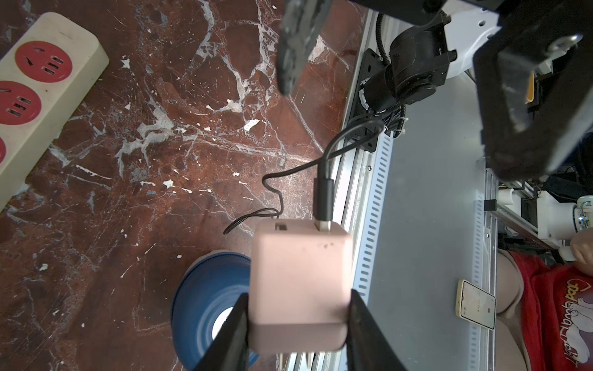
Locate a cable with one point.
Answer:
(322, 198)

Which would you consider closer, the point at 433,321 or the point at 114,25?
the point at 114,25

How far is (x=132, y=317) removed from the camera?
0.22 meters

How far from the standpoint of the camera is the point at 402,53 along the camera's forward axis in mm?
299

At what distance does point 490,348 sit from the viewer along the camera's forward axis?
51.7 centimetres

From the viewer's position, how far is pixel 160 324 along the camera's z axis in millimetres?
233

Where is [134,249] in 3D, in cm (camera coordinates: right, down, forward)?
(-17.8, 6.8, 23.1)

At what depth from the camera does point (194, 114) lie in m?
0.28

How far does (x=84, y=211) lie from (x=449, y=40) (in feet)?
1.55

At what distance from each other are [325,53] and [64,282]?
0.47m

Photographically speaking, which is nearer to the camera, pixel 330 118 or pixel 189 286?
pixel 189 286

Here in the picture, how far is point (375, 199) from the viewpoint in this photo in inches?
15.65

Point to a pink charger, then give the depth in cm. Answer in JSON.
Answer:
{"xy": [298, 283], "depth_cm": 8.0}

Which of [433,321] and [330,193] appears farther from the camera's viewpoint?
[433,321]

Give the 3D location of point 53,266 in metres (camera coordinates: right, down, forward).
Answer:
(-0.235, 0.074, 0.201)

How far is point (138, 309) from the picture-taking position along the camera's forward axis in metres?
0.23

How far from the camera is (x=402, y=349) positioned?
1.265 ft

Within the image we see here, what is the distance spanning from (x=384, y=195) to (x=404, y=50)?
0.754 ft

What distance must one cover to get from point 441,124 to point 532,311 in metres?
0.61
